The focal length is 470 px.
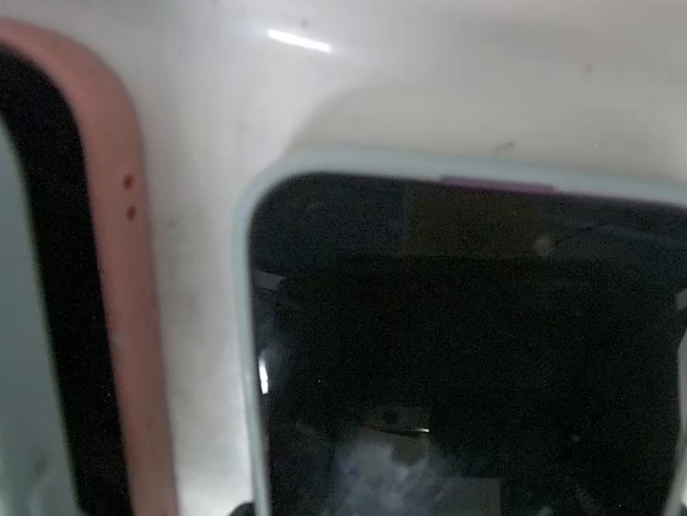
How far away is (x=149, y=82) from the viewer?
0.247 ft

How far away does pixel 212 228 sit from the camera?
8.3 centimetres

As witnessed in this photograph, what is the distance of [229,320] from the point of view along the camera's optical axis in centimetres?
8.9

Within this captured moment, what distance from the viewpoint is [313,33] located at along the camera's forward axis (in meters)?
0.07

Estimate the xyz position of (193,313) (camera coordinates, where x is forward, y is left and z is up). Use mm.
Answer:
(90, 24, -9)

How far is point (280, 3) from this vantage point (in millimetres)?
65

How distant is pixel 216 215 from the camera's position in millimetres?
82

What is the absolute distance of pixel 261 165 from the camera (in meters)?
0.08

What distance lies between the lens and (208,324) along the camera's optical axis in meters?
0.09

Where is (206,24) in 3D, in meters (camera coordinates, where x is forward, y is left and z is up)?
(0.069, 0.017, 0.029)

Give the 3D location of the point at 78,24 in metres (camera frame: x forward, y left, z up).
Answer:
(0.073, 0.034, 0.029)

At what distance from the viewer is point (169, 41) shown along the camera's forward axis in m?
0.07
